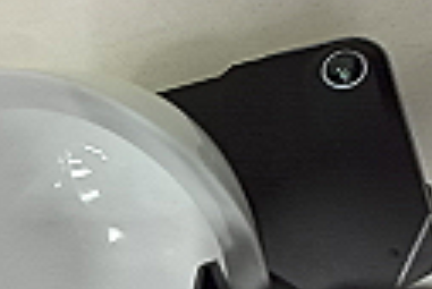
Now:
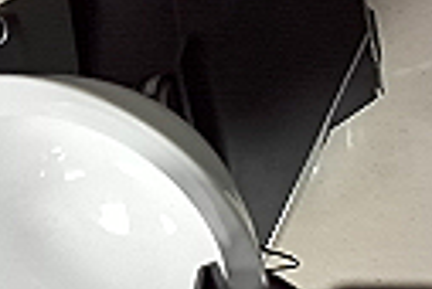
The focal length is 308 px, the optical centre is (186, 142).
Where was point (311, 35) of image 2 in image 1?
[366, 202]
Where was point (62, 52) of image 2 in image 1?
hidden
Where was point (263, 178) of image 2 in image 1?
out of view
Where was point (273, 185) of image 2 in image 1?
out of view
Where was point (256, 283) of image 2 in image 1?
on the gripper
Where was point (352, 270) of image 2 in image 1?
out of view
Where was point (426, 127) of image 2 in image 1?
out of view
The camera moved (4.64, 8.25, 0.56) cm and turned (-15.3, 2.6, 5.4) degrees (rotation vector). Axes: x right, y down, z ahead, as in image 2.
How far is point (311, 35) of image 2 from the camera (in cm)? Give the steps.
Match in image 1: (366, 202)
Lens distortion: small
Corrected for the turn = (366, 202) rotated by (15.3, -2.6, -5.4) degrees = (347, 103)
Disparity in y = 103 - 35 = 68 px
Pixels from centre = 103 - 142 = -39 px
Depth = (focal length · move down - pixels from centre · move ahead) / disparity = (308 · 8.25 - (-39) · 0.56) / 68 = (2541 - (-21.84)) / 68 = 2562.84 / 68 = 37.7 cm
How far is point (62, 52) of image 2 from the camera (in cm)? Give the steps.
Match in image 1: hidden, so can't triangulate
Estimated depth ≈ 52.0 cm
